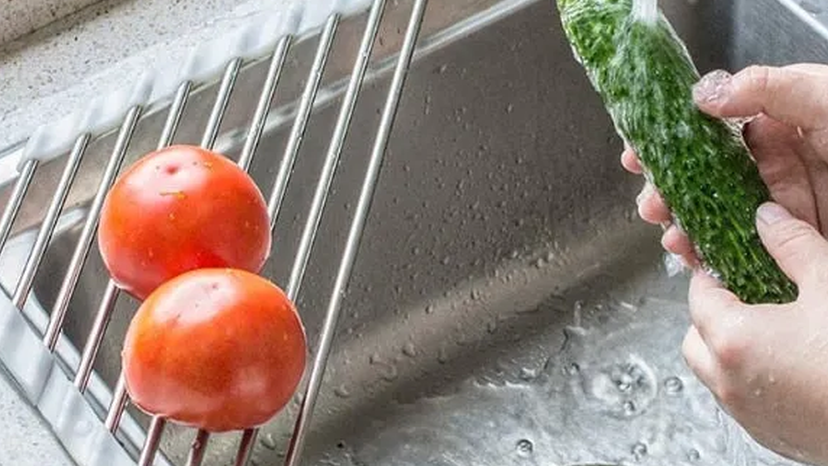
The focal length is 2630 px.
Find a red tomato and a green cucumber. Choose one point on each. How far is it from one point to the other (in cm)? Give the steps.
Red tomato: at (214, 350), depth ≈ 107.1 cm
Green cucumber: at (668, 120), depth ≈ 114.3 cm
Difference in the image plane ≈ 21.3 cm
Depth difference = 114.3 − 107.1 = 7.2 cm
Total distance = √(difference in the image plane² + depth difference²) = √(21.3² + 7.2²) = 22.5 cm
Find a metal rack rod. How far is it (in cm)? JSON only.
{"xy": [339, 295], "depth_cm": 115.4}
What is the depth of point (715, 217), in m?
1.132
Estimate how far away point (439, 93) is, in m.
1.330
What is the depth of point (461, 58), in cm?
133.0
